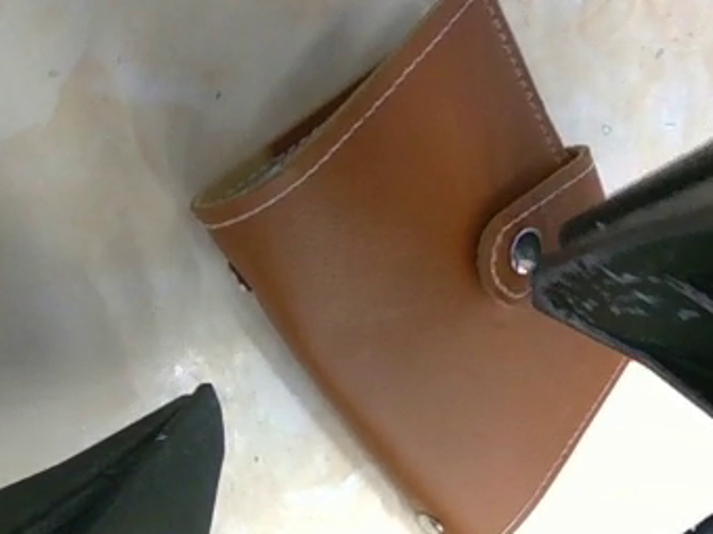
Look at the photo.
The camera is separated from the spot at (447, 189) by 0.177 metres.
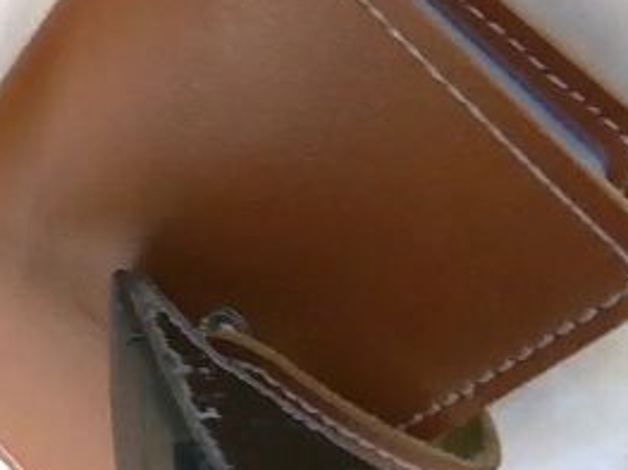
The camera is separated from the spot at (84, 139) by 0.143 metres.
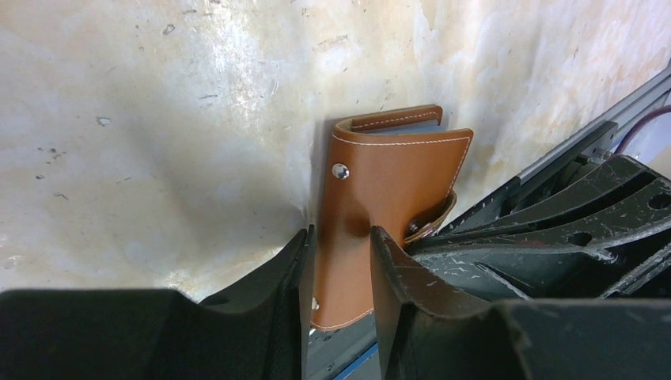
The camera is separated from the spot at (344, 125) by 0.133 metres.
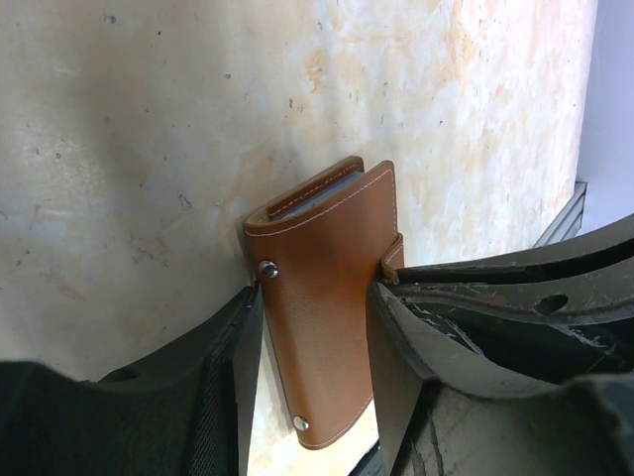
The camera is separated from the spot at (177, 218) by 0.125 metres.
